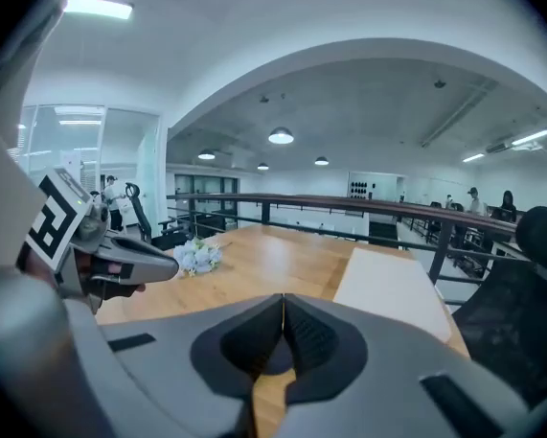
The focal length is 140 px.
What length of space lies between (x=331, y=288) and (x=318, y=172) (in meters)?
5.493

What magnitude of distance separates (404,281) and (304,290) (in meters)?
0.260

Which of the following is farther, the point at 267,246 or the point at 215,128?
the point at 215,128

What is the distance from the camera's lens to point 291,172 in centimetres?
554.2

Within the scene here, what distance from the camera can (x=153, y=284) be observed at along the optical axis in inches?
13.11

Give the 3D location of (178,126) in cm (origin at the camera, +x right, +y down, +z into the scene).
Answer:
(-149.0, -144.3, 183.1)

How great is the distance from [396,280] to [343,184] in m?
5.427

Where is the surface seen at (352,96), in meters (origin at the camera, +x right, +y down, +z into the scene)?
(1.597, -2.589, 2.251)

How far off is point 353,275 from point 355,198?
25.37 inches

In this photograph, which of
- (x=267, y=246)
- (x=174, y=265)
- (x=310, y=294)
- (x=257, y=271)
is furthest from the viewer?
(x=267, y=246)

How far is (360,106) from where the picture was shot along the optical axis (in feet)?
8.252

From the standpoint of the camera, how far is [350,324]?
5.6 centimetres

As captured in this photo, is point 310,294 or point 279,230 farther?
point 279,230

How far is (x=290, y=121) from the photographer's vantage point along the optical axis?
346.5 cm

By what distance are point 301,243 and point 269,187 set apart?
17.110ft

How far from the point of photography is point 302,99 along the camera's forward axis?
8.499ft

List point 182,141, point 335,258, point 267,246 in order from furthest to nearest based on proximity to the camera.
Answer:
point 182,141, point 267,246, point 335,258

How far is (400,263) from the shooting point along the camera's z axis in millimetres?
337

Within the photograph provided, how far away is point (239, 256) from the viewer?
1.783 ft

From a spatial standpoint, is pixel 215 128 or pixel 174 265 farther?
pixel 215 128

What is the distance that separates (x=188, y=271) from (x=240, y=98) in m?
3.443

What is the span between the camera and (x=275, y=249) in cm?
61.8

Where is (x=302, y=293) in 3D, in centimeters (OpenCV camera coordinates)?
(7.2, 19.1, 34.0)
